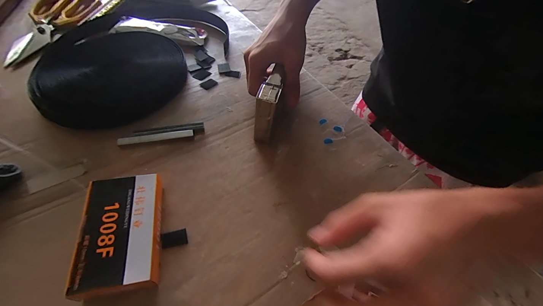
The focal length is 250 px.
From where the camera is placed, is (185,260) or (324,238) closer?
(324,238)

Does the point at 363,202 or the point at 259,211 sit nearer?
the point at 363,202

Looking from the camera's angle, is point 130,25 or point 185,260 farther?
point 130,25

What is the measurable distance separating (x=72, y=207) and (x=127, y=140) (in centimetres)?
9.1

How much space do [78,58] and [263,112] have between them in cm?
30.2

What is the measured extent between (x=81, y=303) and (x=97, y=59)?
0.325 m

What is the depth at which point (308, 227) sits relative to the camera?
0.870 feet

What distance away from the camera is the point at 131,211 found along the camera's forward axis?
0.231m

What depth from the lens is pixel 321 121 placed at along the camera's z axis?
36.1 centimetres

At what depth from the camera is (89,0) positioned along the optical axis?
0.497m

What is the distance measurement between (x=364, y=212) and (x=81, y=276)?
225mm

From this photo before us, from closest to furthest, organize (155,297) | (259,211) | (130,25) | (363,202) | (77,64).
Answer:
1. (363,202)
2. (155,297)
3. (259,211)
4. (77,64)
5. (130,25)

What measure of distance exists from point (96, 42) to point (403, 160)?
502mm

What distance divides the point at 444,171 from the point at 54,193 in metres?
0.540

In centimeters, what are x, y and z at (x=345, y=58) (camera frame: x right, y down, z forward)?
(57.0, -73.1, 189.2)

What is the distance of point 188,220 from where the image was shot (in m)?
0.265

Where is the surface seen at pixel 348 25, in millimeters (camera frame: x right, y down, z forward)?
(687, -1138, 2191)

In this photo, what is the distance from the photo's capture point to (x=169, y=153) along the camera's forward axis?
0.310 meters

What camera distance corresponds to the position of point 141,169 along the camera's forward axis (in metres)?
0.296

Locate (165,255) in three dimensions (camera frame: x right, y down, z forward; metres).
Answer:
(-0.104, 0.100, 0.241)

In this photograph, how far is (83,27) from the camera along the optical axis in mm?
438

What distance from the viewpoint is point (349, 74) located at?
5.821 ft

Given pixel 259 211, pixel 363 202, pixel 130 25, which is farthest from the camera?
pixel 130 25
